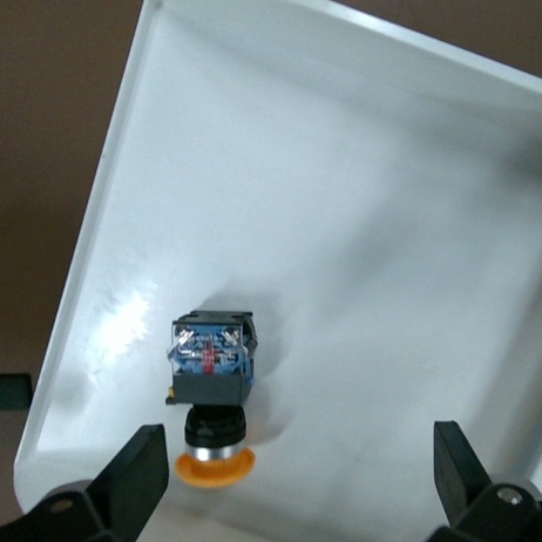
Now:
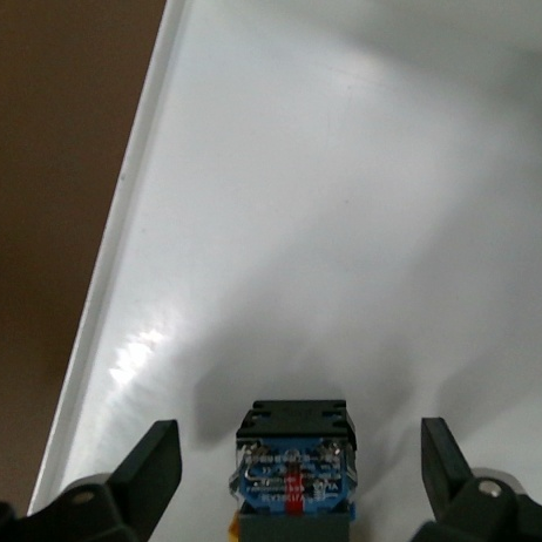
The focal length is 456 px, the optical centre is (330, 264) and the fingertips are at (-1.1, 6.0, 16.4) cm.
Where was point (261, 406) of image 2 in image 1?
[195, 312]
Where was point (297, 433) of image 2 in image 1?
[210, 323]
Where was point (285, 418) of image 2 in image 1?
[208, 317]
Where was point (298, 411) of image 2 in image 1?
[218, 314]
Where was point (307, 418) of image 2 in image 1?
[221, 317]
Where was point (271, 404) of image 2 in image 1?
[201, 310]
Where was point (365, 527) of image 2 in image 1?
[265, 397]
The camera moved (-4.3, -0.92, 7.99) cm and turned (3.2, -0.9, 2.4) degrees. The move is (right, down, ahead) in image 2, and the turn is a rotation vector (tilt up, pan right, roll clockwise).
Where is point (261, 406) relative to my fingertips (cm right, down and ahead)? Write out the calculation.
Match in image 1: (195, 312)
Lens distortion: small
Without the rotation = (195, 312) rotated by (-3.2, 0.9, -2.4) degrees = (204, 343)
Parallax in y = 343 - 406 = -63 px
Pixels from centre = 343 - 264 = 79 px
Depth = (focal length * move down - pixels from centre * move ahead) / parallax = (456 * (-0.92) - 79 * 7.99) / (-63) = (-419.52 - 631.21) / (-63) = -1050.73 / (-63) = 16.7 cm
Right of the camera = (x - centre x) * depth / focal length = (261 - 330) * 16.7 / 456 = -2.5 cm
Down from the camera = (y - centre y) * depth / focal length = (406 - 264) * 16.7 / 456 = 5.2 cm
From the fingertips = (right, down, depth) - fingertips = (-2.5, 5.2, 16.7) - (-1.1, 6.0, 16.4) = (-1.4, -0.8, 0.3) cm
Between the fingers? yes
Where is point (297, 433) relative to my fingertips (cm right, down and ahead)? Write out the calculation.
Match in image 1: (210, 323)
Lens distortion: small
Without the rotation = (210, 323) rotated by (-3.2, 0.9, -2.4) degrees = (220, 354)
Parallax in y = 354 - 433 = -79 px
Pixels from centre = 354 - 264 = 90 px
Depth = (focal length * move down - pixels from centre * move ahead) / parallax = (456 * (-0.92) - 90 * 7.99) / (-79) = (-419.52 - 719.1) / (-79) = -1138.62 / (-79) = 14.4 cm
Right of the camera = (x - centre x) * depth / focal length = (297 - 330) * 14.4 / 456 = -1.0 cm
Down from the camera = (y - centre y) * depth / focal length = (433 - 264) * 14.4 / 456 = 5.3 cm
From the fingertips = (right, down, depth) - fingertips = (-1.0, 5.3, 14.4) - (-1.1, 6.0, 16.4) = (0.1, -0.7, -2.0) cm
Between the fingers? yes
